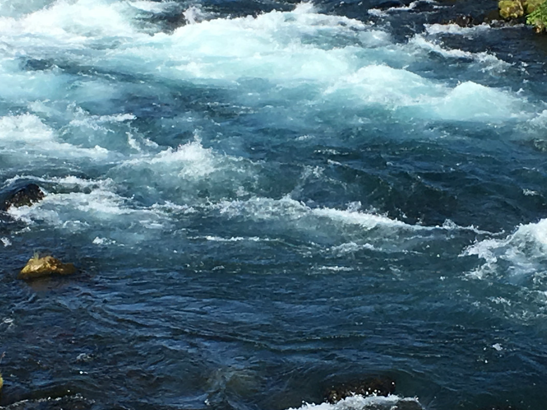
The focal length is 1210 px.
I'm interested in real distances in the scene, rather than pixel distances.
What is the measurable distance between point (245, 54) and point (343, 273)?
10979 millimetres

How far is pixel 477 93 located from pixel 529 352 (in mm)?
10142

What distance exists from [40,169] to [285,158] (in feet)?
15.3

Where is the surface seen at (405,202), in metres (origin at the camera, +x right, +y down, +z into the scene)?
(2.33, -0.04, 21.31)

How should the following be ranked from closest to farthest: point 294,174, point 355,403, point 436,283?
point 355,403 → point 436,283 → point 294,174

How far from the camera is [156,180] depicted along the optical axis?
74.3 ft

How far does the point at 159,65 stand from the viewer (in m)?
28.6

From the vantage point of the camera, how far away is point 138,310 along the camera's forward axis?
18.4 m

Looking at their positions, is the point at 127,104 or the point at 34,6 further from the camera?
the point at 34,6

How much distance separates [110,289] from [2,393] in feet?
10.1

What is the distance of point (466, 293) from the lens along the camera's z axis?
18.2 meters

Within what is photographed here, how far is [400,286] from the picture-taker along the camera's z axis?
18.6m

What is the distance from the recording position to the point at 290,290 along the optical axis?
18.7m

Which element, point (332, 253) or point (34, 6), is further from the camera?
point (34, 6)

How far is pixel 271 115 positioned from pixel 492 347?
32.3 feet

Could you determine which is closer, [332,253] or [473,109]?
[332,253]

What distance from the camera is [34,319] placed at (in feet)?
59.6

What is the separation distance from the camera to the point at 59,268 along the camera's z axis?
19.4m

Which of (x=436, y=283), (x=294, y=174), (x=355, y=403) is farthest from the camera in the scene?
(x=294, y=174)

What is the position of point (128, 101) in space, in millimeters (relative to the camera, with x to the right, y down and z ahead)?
(-3136, -2230, 26440)

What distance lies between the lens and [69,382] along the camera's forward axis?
16557 millimetres

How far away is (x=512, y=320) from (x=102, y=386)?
19.3ft

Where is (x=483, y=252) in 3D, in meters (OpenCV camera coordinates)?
(3.39, 0.76, 19.42)
